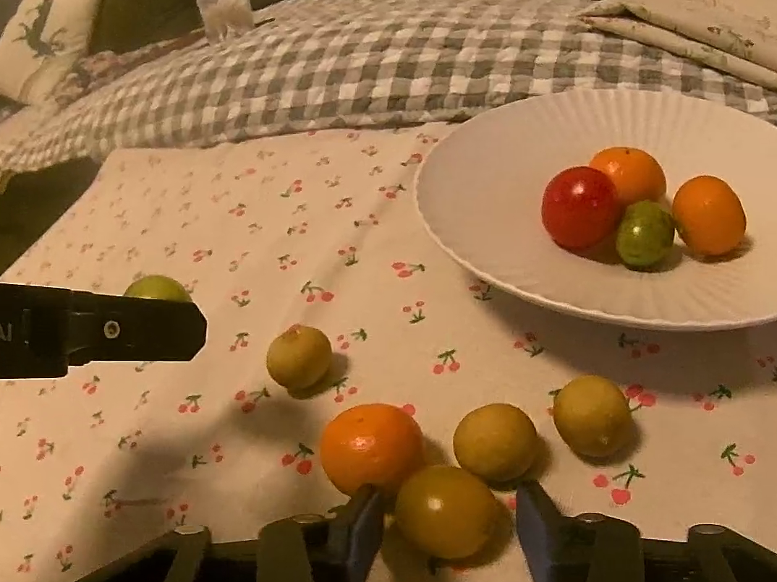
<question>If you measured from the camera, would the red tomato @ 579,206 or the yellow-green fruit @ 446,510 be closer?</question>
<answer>The yellow-green fruit.</answer>
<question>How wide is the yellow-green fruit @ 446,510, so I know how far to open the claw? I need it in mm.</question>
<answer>Something like 29 mm.</answer>
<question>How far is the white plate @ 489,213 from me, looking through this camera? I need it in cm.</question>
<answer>Roughly 25.1 cm from the viewpoint.</answer>
